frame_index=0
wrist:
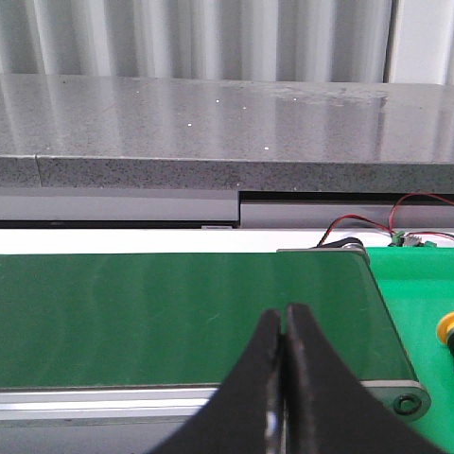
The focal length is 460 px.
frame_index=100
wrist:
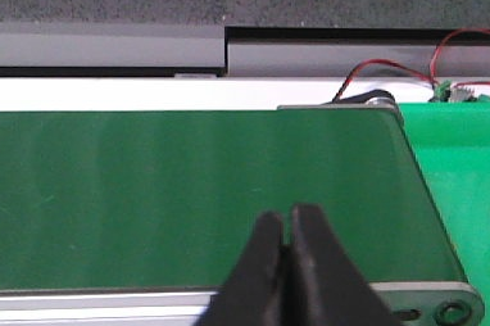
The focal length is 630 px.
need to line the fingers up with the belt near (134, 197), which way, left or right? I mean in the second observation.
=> left
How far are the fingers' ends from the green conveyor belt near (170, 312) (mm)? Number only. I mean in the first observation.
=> 220
